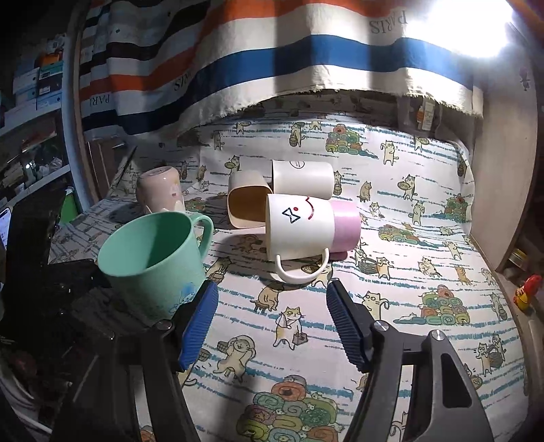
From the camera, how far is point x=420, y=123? 29.5 centimetres.
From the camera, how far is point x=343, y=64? 27.2 centimetres.
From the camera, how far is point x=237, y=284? 22.4 centimetres.
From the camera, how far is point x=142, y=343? 6.1 centimetres.
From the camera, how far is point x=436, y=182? 33.3 centimetres.
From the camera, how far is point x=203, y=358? 15.0 centimetres.
